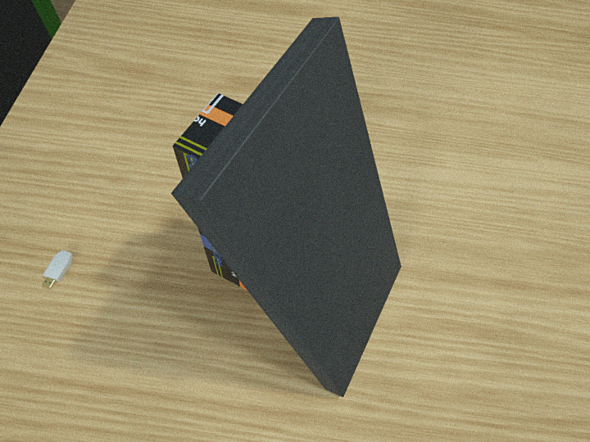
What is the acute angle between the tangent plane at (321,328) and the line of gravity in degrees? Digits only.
24
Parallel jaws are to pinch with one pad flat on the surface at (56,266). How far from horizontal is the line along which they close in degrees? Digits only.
90
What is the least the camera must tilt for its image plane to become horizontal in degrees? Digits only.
29
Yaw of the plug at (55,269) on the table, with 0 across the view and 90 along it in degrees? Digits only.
73
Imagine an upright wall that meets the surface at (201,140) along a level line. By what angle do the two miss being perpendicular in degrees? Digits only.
0
